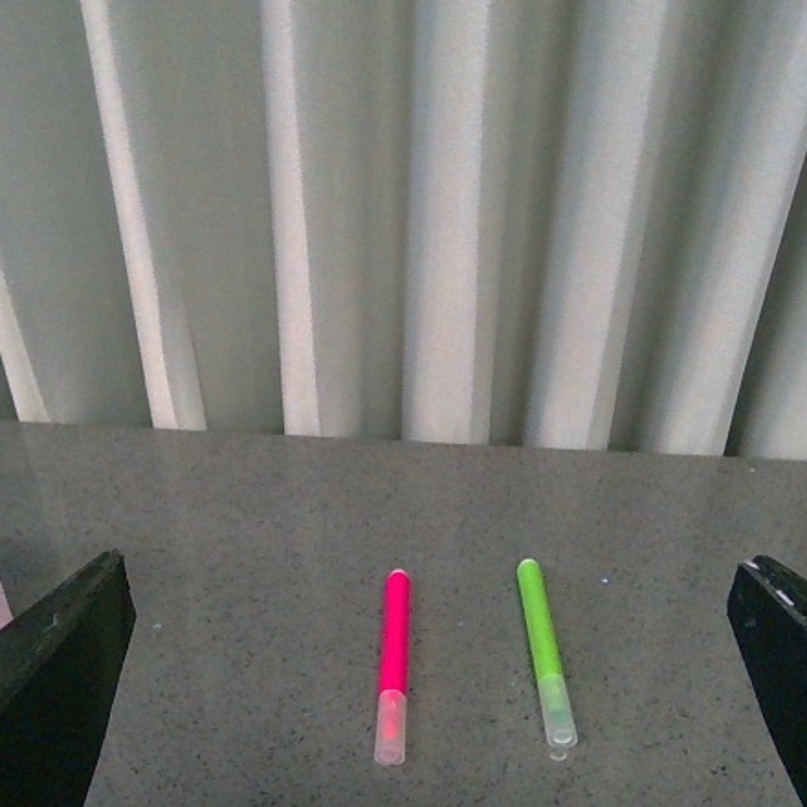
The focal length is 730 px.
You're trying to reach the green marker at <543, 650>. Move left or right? From what I can see, right.
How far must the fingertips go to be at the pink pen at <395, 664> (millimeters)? 341 mm.
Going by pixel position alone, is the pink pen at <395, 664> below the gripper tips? Yes.
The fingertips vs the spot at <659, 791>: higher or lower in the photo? The fingertips are higher in the photo.
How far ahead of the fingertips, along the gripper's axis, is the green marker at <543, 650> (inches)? 8.8 in forward.
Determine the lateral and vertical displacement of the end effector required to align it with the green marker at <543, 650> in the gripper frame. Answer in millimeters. Go 100 mm right and 264 mm down.
